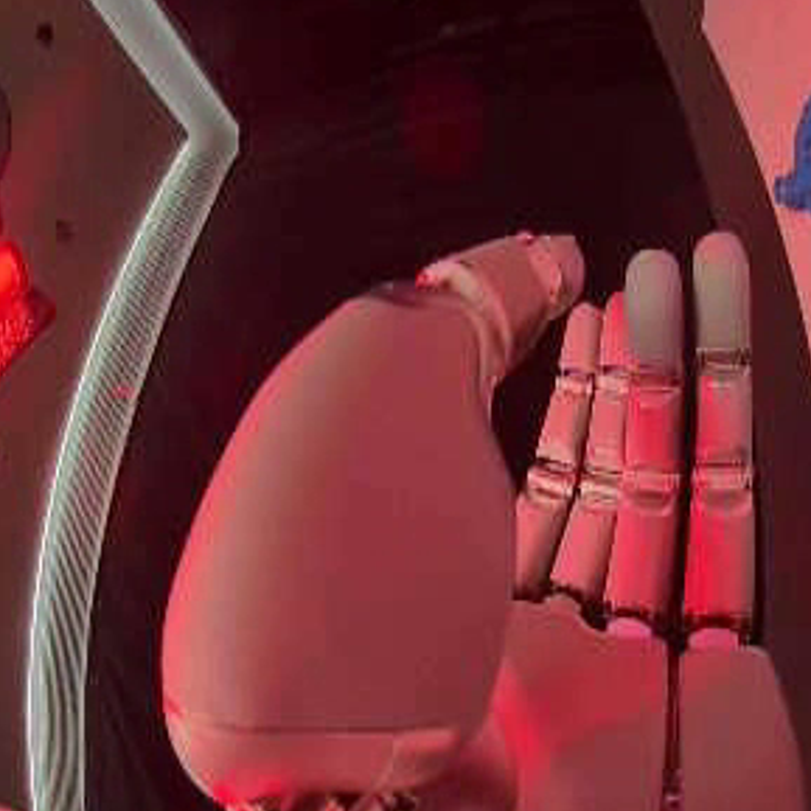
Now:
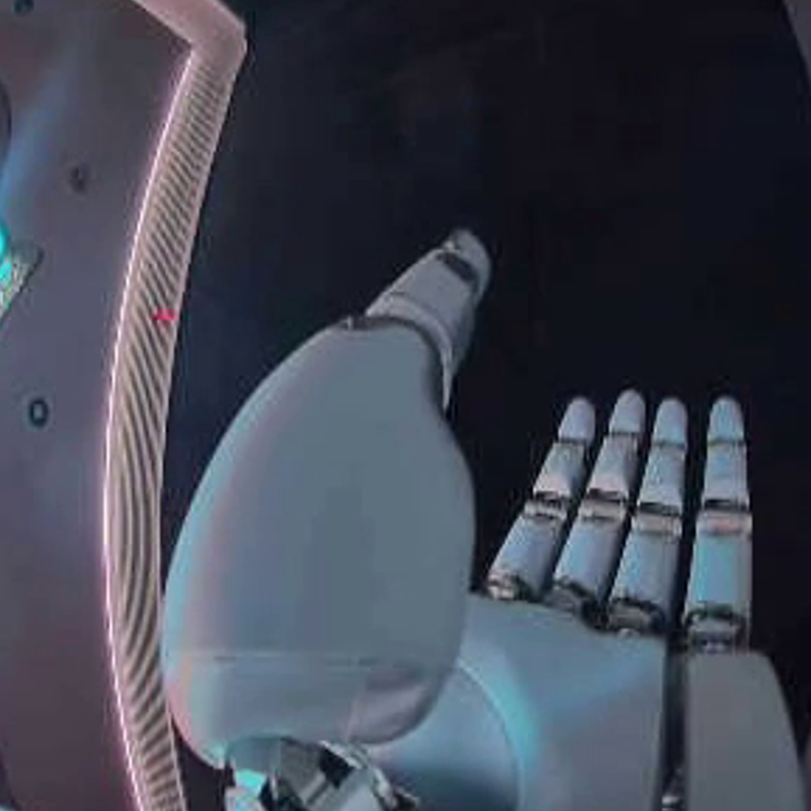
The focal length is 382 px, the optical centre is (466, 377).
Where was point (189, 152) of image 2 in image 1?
[170, 236]
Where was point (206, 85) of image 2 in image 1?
[195, 175]
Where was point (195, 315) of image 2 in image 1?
[156, 400]
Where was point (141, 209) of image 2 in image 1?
[117, 280]
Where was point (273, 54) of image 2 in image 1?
[261, 166]
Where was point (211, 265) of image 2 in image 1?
[179, 354]
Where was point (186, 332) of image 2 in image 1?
[145, 415]
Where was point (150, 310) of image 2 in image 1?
[111, 383]
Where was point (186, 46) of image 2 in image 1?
[182, 132]
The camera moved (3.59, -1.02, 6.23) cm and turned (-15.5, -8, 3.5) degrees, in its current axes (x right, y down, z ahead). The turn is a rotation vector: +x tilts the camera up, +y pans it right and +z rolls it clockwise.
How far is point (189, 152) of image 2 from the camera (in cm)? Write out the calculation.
In image 1: (170, 236)
Lens distortion: too large to triangulate
Estimated depth ≈ 125.5 cm
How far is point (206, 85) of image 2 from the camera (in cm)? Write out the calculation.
In image 1: (195, 175)
Lens distortion: too large to triangulate
Estimated depth ≈ 125.2 cm
